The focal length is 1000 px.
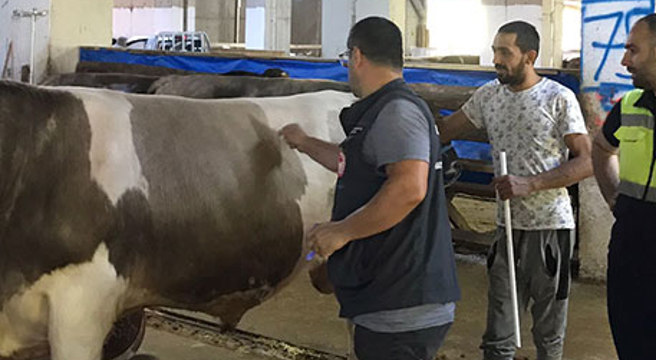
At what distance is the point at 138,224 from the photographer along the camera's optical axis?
3.83 meters

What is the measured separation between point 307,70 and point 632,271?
7.11 metres

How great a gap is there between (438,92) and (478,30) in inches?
1194

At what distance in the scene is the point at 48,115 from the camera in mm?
3732

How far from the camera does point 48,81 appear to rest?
442 inches

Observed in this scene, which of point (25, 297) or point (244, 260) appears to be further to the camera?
point (244, 260)

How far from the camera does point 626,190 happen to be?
3439mm

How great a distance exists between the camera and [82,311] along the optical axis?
3607 millimetres

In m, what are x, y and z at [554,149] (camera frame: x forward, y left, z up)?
(4.21, -0.97, 0.13)

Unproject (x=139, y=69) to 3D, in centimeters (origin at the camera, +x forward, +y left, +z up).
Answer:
(1084, 201, 119)

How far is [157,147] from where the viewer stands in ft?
13.1

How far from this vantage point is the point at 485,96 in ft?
14.7

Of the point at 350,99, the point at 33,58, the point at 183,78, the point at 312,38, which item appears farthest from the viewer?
the point at 312,38

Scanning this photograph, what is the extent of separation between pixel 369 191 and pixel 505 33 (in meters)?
1.43

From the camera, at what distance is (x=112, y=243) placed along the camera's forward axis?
3.74 metres

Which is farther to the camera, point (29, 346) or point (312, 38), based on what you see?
point (312, 38)

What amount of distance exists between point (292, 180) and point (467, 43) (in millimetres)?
34088

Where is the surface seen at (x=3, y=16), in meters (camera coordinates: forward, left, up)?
(12.27, 3.90, 1.98)

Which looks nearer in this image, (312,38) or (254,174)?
(254,174)

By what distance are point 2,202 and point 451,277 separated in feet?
5.25

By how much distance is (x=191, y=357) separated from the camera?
222 inches

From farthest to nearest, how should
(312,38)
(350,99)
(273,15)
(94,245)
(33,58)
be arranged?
(312,38)
(273,15)
(33,58)
(350,99)
(94,245)

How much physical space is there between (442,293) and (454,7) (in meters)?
35.9
